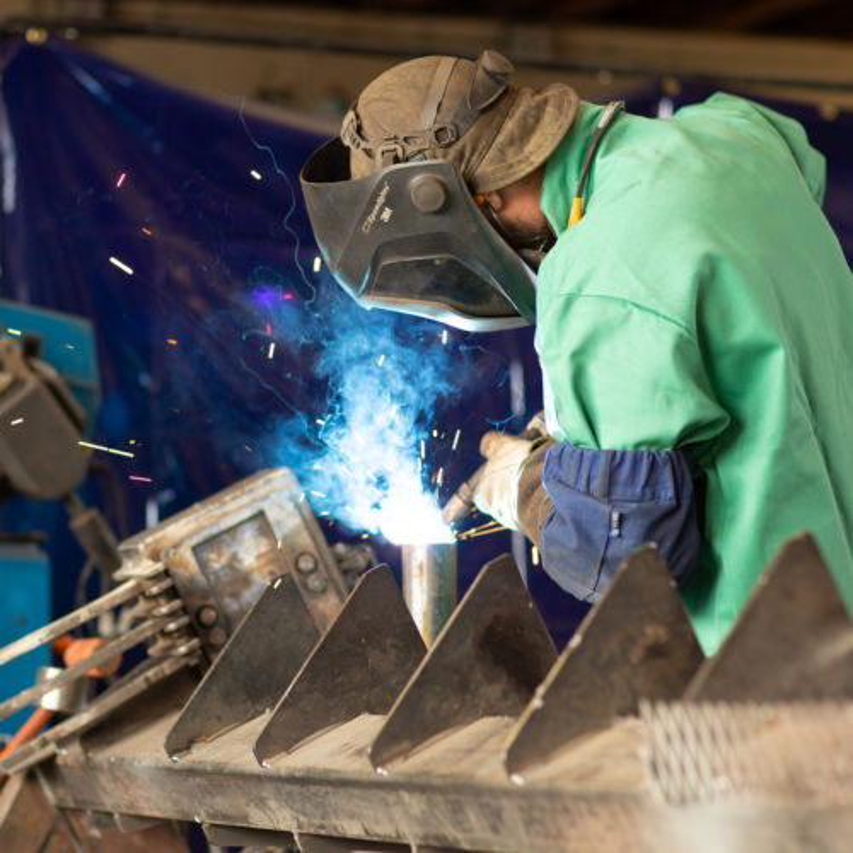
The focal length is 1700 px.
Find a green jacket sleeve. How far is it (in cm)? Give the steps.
Location: (625, 376)
Endpoints: (541, 321), (717, 435)
Size in the image = sqrt((717 - 541)**2 + (435 - 321)**2) = 210 px
True size ~ 22.2 cm
Distance from the camera = focal length * true size / size in the image = 1700 * 22.2 / 210 = 179.7 cm
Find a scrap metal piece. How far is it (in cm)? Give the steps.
Location: (611, 662)
Endpoints: (510, 773), (676, 591)
Size in the image = sqrt((676 - 510)**2 + (773 - 591)**2) = 246 px
True size ~ 22.5 cm
Distance from the camera = focal length * true size / size in the image = 1700 * 22.5 / 246 = 155.5 cm
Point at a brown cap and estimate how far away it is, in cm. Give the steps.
Location: (458, 120)
Endpoints: (345, 118), (572, 120)
Size in the image = sqrt((572 - 345)**2 + (120 - 118)**2) = 227 px
True size ~ 27.4 cm
Distance from the camera = focal length * true size / size in the image = 1700 * 27.4 / 227 = 205.2 cm
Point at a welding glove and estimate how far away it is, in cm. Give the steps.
Location: (516, 480)
Endpoints: (516, 435), (516, 529)
Size in the image = 529 - 435 = 94 px
True size ~ 11.9 cm
Distance from the camera = focal length * true size / size in the image = 1700 * 11.9 / 94 = 215.2 cm
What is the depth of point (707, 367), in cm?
184.1
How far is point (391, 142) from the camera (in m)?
2.063
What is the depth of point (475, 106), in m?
2.041
